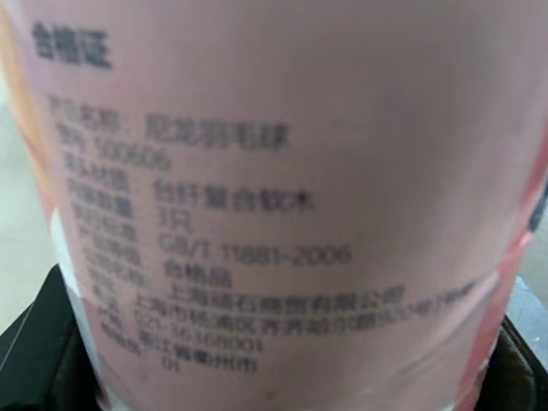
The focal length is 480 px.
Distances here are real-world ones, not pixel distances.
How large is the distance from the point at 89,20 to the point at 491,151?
0.038 metres

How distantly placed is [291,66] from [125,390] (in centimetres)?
4.3

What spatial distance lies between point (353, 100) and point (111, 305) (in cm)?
3.4

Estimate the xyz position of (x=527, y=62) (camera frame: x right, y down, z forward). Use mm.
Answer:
(22, -13, 44)

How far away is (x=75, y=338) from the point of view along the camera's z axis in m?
0.062

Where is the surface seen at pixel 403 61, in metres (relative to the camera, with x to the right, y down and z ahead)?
(0.010, -0.012, 0.040)

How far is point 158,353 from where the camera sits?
53 millimetres

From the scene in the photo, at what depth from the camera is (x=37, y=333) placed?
6.1 cm

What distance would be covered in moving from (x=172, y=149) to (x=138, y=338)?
23 mm

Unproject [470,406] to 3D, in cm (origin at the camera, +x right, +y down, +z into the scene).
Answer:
(2.6, 2.7, 6.6)

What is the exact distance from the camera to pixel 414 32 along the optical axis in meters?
0.039

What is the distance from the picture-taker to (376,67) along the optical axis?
4.0 cm

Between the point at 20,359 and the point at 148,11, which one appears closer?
the point at 148,11

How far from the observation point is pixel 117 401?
60 millimetres

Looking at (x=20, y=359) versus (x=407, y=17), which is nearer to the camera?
(x=407, y=17)

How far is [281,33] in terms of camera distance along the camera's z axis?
0.038 metres

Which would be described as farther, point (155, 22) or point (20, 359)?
point (20, 359)

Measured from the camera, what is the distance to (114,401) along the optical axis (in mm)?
60

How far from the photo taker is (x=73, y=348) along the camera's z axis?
0.199 feet
